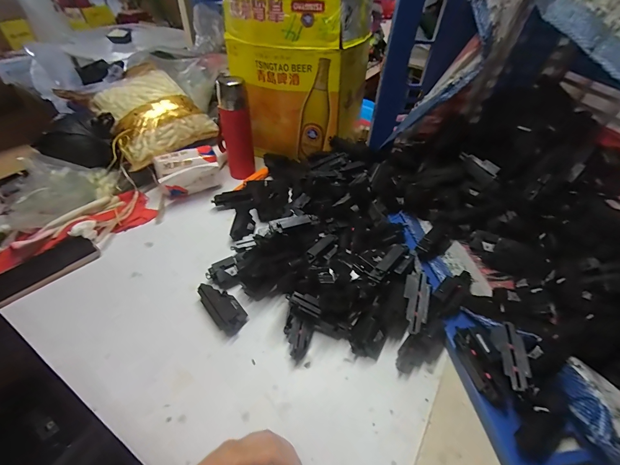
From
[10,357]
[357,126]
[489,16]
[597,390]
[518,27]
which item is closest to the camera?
[597,390]

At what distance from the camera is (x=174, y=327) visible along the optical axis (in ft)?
1.593

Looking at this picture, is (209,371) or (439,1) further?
(439,1)

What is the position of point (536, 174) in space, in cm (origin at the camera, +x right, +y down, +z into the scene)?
(46.2, -11.9, 62.4)

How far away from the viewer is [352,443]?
0.371 metres

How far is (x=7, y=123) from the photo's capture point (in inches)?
26.19

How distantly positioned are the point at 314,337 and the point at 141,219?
44.8 centimetres

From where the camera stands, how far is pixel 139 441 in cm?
37.1

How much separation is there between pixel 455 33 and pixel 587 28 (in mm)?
225

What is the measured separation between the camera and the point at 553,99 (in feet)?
2.335

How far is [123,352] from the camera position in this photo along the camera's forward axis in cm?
46.3

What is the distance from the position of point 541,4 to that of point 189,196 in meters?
0.729

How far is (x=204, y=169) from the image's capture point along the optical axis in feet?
2.264

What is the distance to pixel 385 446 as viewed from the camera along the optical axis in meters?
0.371

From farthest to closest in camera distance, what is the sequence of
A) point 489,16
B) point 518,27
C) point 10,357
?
point 10,357, point 518,27, point 489,16

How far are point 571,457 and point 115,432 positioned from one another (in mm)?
540

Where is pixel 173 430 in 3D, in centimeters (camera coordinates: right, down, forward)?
(-17.0, 24.6, 38.1)

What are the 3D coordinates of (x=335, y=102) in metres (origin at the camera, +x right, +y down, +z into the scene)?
(0.059, -0.302, 0.710)

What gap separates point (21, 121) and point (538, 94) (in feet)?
3.815

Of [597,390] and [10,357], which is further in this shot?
[10,357]

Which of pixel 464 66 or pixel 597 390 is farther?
pixel 464 66

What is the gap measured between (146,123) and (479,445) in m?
0.811

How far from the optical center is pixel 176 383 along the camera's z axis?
1.387 ft
